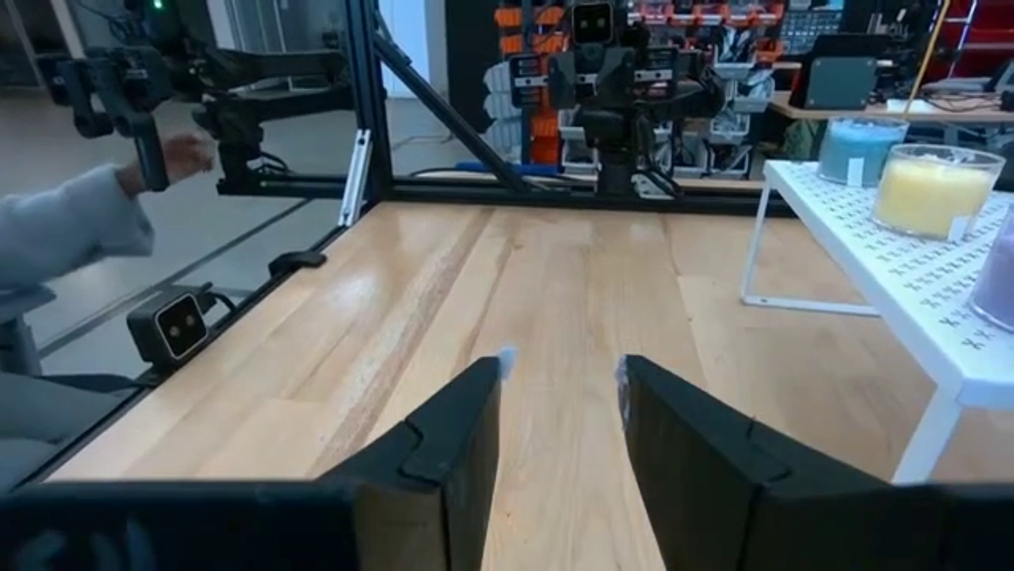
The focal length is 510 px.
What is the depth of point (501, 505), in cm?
29.7
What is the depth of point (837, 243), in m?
0.287
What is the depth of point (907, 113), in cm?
196.0
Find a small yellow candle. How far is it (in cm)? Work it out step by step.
Position in the image: (935, 192)
Endpoints: (927, 237), (940, 163)
Span in pixels = √((940 - 927)² + (237 - 163)²) = 75 px
Physical span ≈ 4.0 cm
Depth = focal length × physical span / span in pixels = 510 × 4.0 / 75 = 27.2 cm
